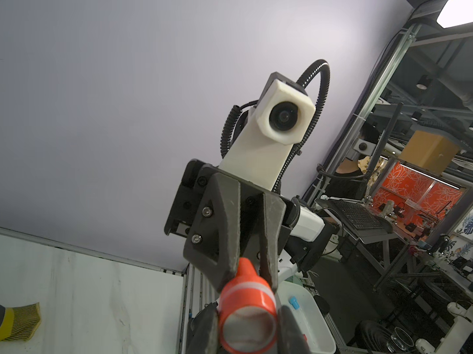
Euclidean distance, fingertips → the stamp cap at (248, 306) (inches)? 0.6
